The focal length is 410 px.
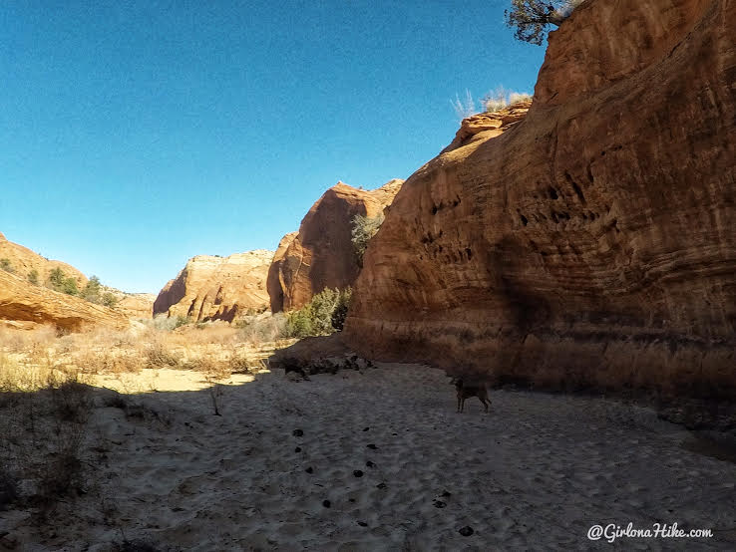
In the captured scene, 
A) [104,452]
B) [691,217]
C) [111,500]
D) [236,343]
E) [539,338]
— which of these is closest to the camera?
[111,500]

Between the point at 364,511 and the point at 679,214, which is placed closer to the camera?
the point at 364,511

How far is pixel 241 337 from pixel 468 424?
20150 millimetres

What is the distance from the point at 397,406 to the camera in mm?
8297

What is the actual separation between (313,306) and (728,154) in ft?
67.0

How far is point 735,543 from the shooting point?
3.20m

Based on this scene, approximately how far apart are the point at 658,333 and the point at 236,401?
7857mm

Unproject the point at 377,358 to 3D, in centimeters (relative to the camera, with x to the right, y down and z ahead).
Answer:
(34, 294, 1477)

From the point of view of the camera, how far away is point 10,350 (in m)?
13.9

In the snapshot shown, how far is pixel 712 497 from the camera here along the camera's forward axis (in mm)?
3961

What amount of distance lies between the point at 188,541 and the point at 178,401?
514 cm

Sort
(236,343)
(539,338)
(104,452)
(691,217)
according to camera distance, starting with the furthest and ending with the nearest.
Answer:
(236,343), (539,338), (691,217), (104,452)

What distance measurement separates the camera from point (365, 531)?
3271 millimetres

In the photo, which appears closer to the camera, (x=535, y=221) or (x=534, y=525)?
(x=534, y=525)

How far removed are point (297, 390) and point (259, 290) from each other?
4206 cm

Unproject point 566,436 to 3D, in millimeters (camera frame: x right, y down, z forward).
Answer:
(2917, 2361, 6062)

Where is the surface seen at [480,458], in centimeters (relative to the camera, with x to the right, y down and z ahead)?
(138, 225, 508)

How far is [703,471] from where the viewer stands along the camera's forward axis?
15.0ft

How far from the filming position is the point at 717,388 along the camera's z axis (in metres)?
6.07

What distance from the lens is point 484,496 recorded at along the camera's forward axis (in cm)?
397

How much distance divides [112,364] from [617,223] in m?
12.5

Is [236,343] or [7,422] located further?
[236,343]

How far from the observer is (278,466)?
4453mm
